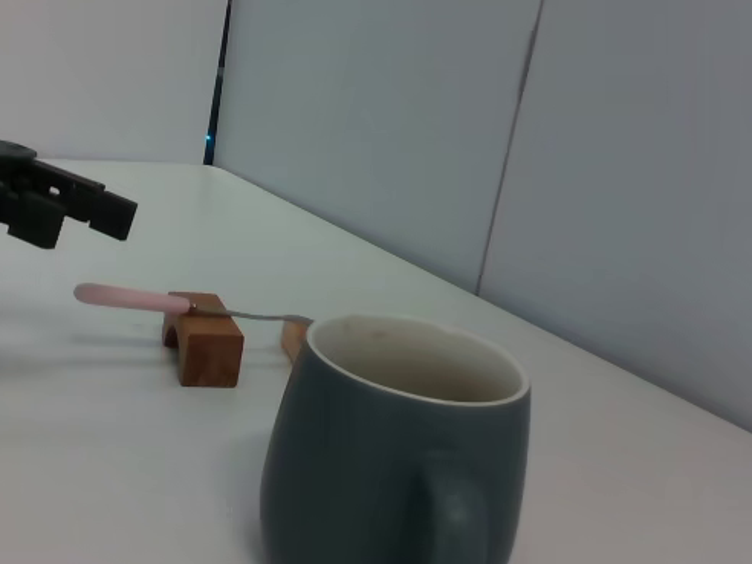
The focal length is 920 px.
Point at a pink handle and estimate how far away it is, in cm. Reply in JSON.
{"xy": [107, 295], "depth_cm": 47.0}
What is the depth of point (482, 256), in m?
0.707
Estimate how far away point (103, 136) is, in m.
0.937
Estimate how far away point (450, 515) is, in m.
0.272
